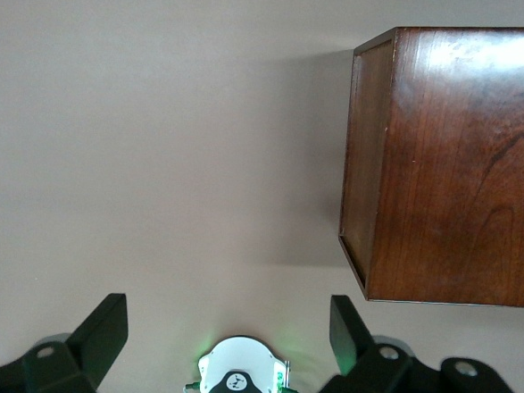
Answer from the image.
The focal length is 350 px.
side-to-side offset of the wooden box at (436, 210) from fingertips
0.242 meters to the right

Tell me the distance between the camera and the wooden box.
about 0.427 meters

